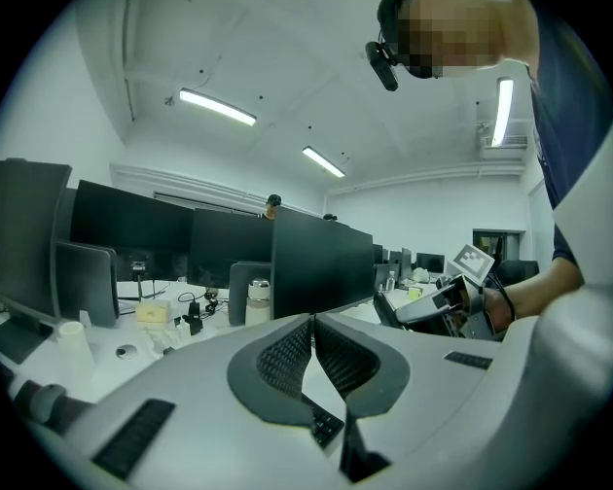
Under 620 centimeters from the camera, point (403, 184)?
yes

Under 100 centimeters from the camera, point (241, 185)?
no

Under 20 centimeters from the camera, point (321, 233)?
no

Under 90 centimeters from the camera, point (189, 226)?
yes

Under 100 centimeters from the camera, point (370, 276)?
yes

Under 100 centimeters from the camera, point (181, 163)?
no

